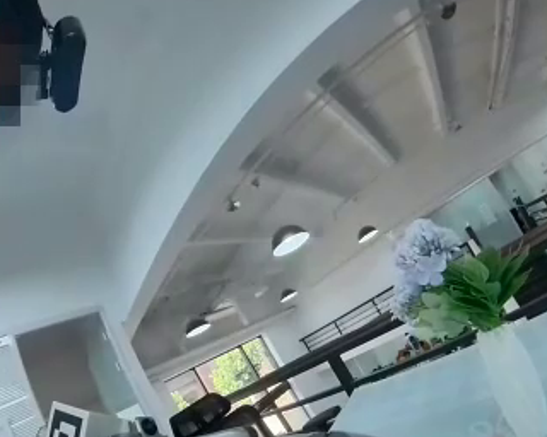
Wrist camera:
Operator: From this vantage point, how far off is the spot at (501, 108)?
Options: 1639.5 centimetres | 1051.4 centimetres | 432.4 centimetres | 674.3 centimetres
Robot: 432.4 centimetres
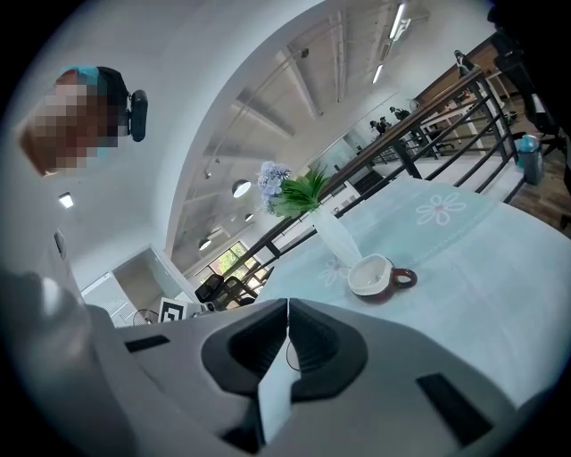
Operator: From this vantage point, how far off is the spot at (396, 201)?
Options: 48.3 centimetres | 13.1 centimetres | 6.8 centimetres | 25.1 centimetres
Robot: 48.3 centimetres
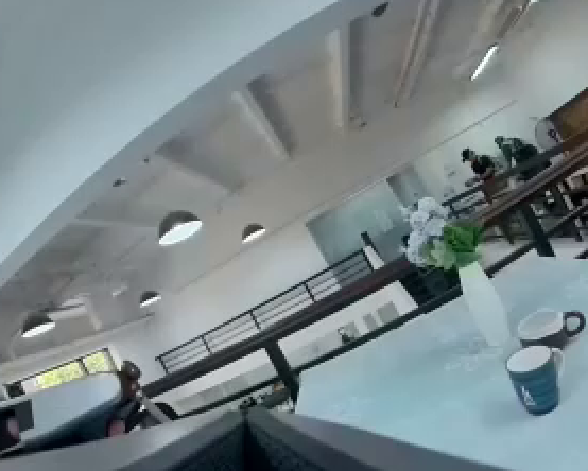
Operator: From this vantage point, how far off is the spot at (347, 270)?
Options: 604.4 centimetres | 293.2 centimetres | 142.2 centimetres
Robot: 604.4 centimetres
